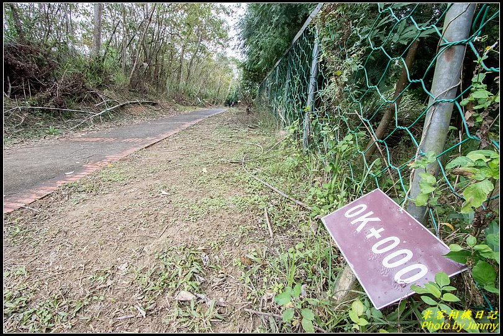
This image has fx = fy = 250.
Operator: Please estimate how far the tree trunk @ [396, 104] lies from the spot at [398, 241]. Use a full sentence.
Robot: In the real scene, the tree trunk @ [396, 104] and the spot at [398, 241] are separated by 64.5 centimeters, point to point.
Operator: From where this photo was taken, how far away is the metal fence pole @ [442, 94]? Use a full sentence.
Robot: The picture puts the metal fence pole @ [442, 94] at a depth of 63.8 centimeters.
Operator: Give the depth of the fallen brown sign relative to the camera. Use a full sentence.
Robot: The camera's distance to the fallen brown sign comes out to 65.7 centimeters.
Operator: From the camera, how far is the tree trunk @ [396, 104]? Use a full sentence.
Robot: Measured from the camera, the tree trunk @ [396, 104] is 104.5 centimeters away.
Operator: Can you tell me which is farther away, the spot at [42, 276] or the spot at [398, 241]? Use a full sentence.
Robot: Between the spot at [42, 276] and the spot at [398, 241], the more distant from the lens is the spot at [42, 276].
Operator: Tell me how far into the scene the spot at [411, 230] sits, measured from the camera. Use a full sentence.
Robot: The picture puts the spot at [411, 230] at a depth of 64.0 centimeters.
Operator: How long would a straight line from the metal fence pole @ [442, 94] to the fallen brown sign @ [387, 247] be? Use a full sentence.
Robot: The distance separating the metal fence pole @ [442, 94] and the fallen brown sign @ [387, 247] is roughly 41.6 centimeters.
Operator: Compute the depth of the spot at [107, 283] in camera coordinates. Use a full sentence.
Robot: The z-distance from the camera to the spot at [107, 283] is 86.2 centimeters.
